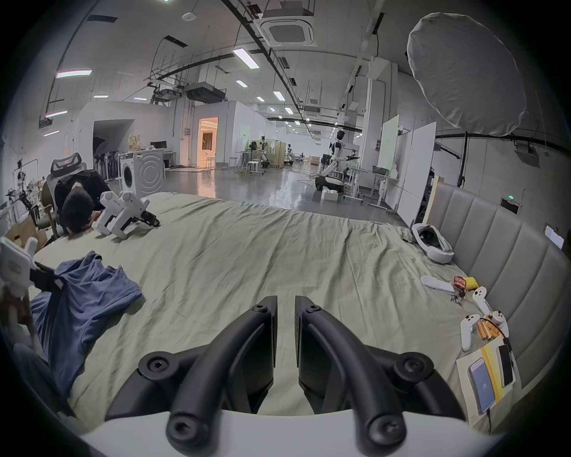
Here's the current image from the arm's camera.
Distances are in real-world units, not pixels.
The Euclidean distance from the spot at <292, 294> to the spot at <325, 212> measures 2.39 meters.
The z-distance from the camera to the spot at <406, 170> is 2.59 meters.
In camera coordinates, the spot at <325, 212> has a depth of 2.65 meters.
The spot at <415, 135> has a depth from the camera of 2.17 meters.
The depth of the spot at <293, 194> is 3.63 meters.
The distance from the camera to the spot at <413, 163> exceeds that to the spot at <335, 314> by 1.96 meters.
